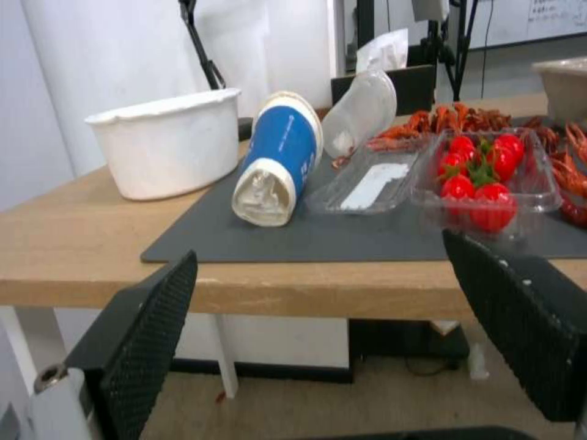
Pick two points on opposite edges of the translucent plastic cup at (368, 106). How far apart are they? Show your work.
Actual size ~ 15.5 cm
Opposite edges: (330, 156), (389, 79)
Size in the image = sqrt((389 - 330)**2 + (156 - 79)**2) = 97 px
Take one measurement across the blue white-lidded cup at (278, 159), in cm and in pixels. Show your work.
Actual size ~ 7.2 cm
Opposite edges: (248, 150), (312, 170)
Size in the image = sqrt((312 - 248)**2 + (170 - 150)**2) = 67 px
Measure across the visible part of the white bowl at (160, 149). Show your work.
Actual size ~ 18.7 cm
Opposite edges: (106, 160), (237, 134)
Size in the image = sqrt((237 - 106)**2 + (160 - 134)**2) = 134 px
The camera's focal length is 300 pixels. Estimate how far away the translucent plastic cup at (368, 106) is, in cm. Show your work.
Depth = focal length * actual size / size in the image = 300 * 15.5 / 97 = 47.9 cm
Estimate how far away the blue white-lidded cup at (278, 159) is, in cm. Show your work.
Depth = focal length * actual size / size in the image = 300 * 7.2 / 67 = 32.2 cm
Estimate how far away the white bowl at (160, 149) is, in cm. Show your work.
Depth = focal length * actual size / size in the image = 300 * 18.7 / 134 = 41.9 cm
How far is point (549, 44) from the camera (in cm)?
222.8
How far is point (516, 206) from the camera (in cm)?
20.8
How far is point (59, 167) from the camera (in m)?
0.964
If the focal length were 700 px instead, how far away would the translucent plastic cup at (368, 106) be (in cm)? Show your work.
Depth = focal length * actual size / size in the image = 700 * 15.5 / 97 = 111.9 cm
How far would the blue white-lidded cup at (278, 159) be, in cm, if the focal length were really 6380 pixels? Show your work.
Depth = focal length * actual size / size in the image = 6380 * 7.2 / 67 = 685.6 cm
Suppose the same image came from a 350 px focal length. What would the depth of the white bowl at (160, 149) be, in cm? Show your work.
Depth = focal length * actual size / size in the image = 350 * 18.7 / 134 = 48.8 cm
